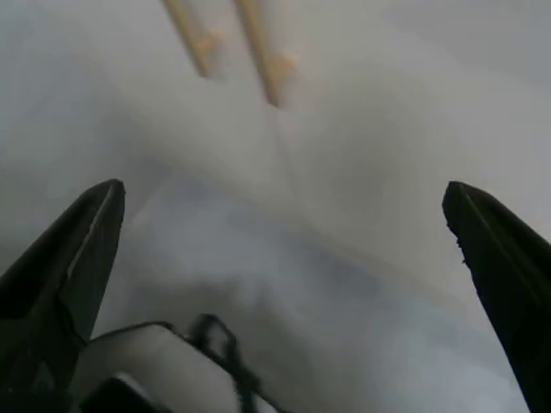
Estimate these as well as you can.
1. How far apart, point to point, are the point at (117,312) and the point at (495,392)? [cm]
~81.6 centimeters
2. How much further from the lens than the point at (32,84) is the point at (239,207)? [cm]
~29.9 centimeters
3. At what distance from the camera does the point at (470,329) appear? [cm]
~78.1 centimeters
4. Is it the point at (158,397) or the point at (117,312) that's closer to the camera?
the point at (158,397)
5. Need depth of the point at (495,392) from the camera. [cm]
~73.5 centimeters
6. What is the distance between the point at (32,84) and the point at (158,397), measured point to point? [cm]
~56.1 centimeters
7. Report the depth value at the point at (108,122). [cm]
~87.3 centimeters
